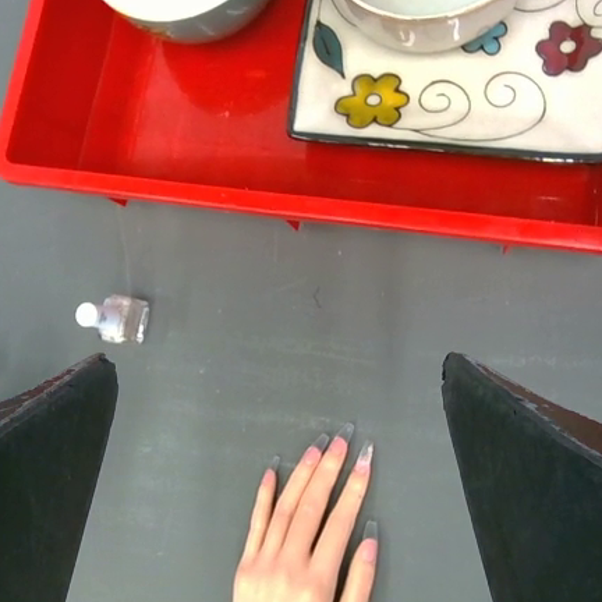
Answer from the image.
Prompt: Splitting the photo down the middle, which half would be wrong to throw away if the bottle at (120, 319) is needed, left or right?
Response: Left

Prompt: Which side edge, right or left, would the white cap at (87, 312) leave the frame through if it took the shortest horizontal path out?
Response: Left

